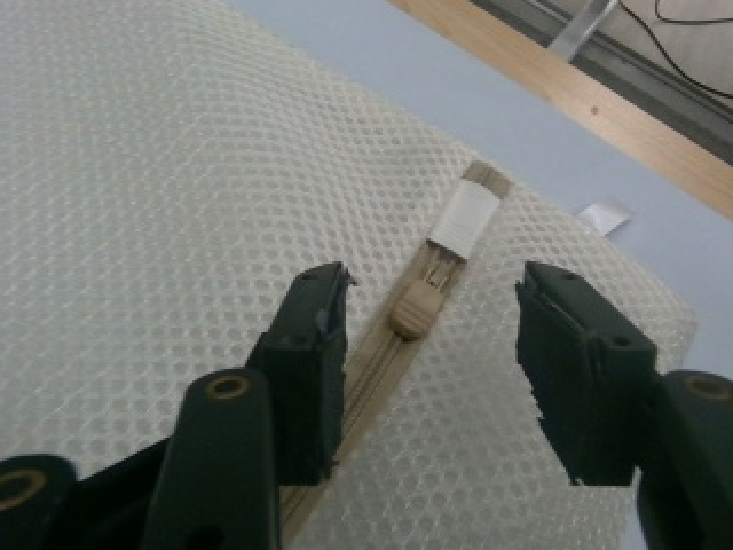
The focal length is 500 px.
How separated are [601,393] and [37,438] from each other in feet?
0.338

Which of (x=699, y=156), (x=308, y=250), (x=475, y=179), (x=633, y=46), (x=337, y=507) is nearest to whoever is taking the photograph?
(x=337, y=507)

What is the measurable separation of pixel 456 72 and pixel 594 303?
0.132 m

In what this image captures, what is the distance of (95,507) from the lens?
0.200 feet

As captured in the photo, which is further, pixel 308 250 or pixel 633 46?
pixel 633 46

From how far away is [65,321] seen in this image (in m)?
0.110

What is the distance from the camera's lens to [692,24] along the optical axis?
1.434 m

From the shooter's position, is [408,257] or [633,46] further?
[633,46]

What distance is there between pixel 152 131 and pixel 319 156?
45mm

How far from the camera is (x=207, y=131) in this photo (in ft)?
0.458

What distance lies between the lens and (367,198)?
5.60 inches

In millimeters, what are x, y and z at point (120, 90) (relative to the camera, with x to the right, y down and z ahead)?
(-68, -51, 141)

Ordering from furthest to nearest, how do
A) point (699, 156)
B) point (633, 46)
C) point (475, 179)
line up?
point (633, 46)
point (699, 156)
point (475, 179)

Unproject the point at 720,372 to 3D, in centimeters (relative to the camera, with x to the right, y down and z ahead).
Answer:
(10.9, 3.0, 14.7)

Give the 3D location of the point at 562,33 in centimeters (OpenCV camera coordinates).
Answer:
(50.5, -62.3, 125.3)

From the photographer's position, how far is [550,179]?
17.0 cm

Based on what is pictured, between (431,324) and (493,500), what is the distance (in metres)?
0.043

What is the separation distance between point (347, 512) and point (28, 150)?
116 mm

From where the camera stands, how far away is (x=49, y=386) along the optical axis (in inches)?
4.07

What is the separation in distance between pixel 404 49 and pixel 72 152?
4.61 inches

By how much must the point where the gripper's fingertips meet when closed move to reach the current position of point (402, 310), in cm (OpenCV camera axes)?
(-0.5, 0.1, 1.5)

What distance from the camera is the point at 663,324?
0.139m

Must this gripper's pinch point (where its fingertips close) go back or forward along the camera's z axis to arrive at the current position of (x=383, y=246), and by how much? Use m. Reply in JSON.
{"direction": "forward", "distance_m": 0.025}

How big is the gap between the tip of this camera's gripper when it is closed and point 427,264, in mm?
28

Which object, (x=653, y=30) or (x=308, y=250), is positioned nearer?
(x=308, y=250)

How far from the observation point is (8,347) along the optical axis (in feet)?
0.347

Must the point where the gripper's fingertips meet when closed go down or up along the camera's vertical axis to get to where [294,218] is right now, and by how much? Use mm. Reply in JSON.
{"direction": "up", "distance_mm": 23}
